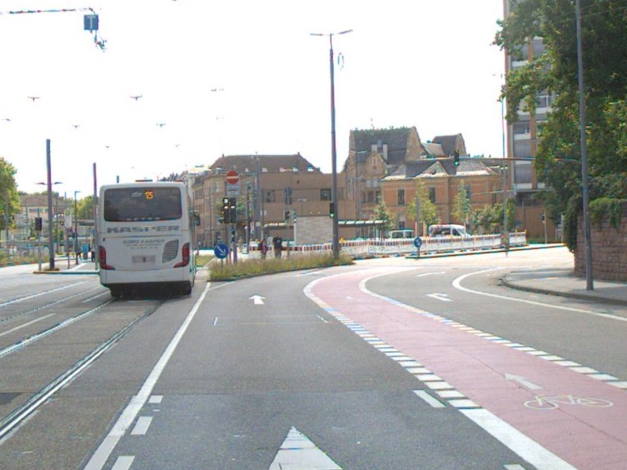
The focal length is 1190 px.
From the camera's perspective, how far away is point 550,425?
9540 mm

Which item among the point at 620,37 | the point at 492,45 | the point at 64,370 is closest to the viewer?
the point at 64,370

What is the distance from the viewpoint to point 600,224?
128 feet

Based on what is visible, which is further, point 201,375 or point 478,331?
point 478,331

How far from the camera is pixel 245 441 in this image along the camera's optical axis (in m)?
8.99

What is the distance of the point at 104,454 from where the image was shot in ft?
28.2

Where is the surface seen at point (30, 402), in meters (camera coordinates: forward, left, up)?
(11.81, 2.81, -1.59)

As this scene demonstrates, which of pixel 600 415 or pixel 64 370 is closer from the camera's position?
pixel 600 415

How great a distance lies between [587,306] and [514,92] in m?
33.9

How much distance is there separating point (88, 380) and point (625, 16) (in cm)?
2717

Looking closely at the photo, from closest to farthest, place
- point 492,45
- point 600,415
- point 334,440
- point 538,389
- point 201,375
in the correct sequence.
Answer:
point 334,440 < point 600,415 < point 538,389 < point 201,375 < point 492,45

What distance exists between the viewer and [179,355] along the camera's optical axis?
16454 mm

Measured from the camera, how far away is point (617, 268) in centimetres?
3752

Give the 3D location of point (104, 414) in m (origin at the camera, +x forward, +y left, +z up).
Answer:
(10.76, 1.90, -1.55)

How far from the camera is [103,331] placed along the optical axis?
21.6 metres

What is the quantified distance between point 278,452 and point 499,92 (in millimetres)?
53378

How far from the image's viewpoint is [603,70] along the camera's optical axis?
3651 centimetres

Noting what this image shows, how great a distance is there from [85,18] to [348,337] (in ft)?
29.4

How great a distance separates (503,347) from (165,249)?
18.4 metres

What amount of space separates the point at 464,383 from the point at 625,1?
92.4 ft

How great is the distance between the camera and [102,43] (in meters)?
23.6

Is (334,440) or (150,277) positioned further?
(150,277)

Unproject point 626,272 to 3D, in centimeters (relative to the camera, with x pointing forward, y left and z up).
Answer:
(3663, -969, -111)
